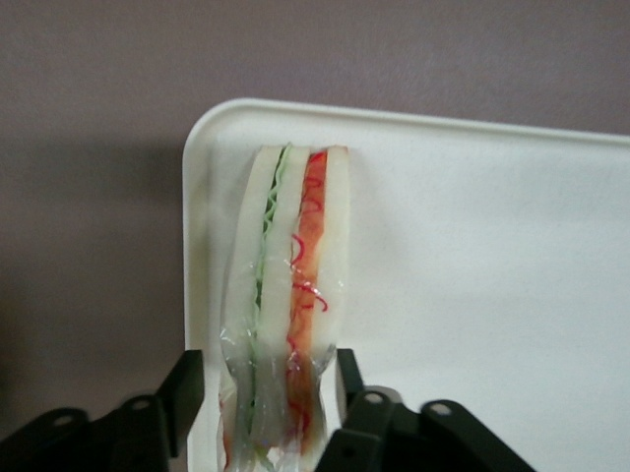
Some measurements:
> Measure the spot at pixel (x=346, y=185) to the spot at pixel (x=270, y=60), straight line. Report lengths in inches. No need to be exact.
Approximately 3 in
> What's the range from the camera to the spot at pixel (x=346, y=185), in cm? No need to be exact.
Approximately 19 cm
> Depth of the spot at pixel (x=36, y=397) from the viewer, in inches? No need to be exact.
Approximately 10 in
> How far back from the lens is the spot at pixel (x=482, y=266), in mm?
Approximately 223 mm
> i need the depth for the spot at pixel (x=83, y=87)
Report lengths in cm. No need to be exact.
Approximately 19 cm
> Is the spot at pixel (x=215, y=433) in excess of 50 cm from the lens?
No
